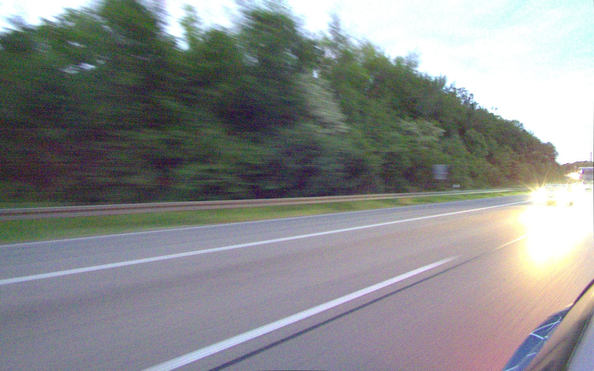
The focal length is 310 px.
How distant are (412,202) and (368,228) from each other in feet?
41.8

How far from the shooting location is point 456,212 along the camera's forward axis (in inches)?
598

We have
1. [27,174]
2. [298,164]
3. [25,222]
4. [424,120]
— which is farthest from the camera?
[424,120]

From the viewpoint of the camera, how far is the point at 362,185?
3503 centimetres

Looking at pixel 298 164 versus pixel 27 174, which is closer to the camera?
pixel 298 164

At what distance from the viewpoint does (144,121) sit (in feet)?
83.8

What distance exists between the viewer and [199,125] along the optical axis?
24924 mm

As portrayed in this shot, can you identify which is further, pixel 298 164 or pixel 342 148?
pixel 342 148

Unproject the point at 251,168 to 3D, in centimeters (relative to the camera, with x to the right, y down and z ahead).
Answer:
(-340, -108, 2479)

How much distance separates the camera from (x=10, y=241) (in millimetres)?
7697

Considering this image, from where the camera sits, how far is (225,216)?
11.9 meters

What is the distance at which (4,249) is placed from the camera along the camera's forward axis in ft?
23.0

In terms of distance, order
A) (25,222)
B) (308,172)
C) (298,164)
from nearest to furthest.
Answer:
1. (25,222)
2. (298,164)
3. (308,172)

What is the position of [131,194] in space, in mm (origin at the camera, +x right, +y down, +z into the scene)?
(-12183, 906, 23194)

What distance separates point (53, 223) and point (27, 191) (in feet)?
83.3

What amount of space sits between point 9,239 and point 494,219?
52.2ft

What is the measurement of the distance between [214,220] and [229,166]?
505 inches

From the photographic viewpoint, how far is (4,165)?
97.3 feet

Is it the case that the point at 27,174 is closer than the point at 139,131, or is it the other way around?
the point at 139,131

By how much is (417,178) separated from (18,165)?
1760 inches

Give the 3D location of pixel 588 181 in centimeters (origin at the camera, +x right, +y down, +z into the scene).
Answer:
(4679, -7, 4859)

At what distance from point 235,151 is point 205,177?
338 centimetres

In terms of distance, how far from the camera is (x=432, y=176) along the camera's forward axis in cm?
4753
